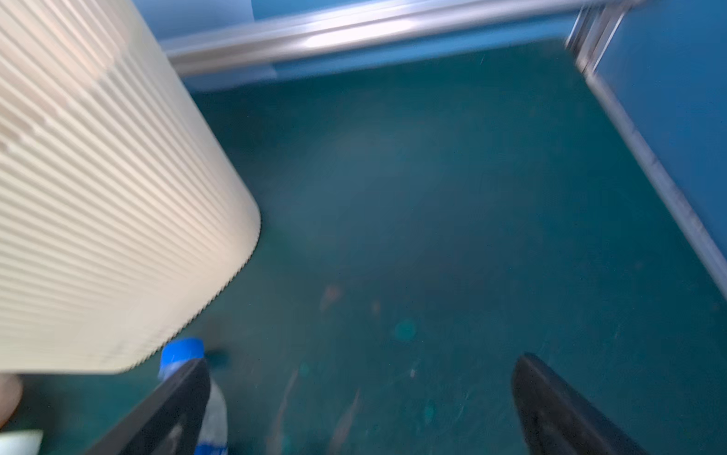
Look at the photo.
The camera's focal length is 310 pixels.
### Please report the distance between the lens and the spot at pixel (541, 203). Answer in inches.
11.5in, roughly.

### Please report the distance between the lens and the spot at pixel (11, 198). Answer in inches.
Roughly 5.1in.

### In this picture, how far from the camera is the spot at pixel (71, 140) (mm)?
The camera is 134mm from the spot at pixel (71, 140).

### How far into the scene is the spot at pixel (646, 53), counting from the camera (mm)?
The depth is 323mm.

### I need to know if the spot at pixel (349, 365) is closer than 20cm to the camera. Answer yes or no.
no

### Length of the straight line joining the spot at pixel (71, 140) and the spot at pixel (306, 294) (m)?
It's about 0.195m.

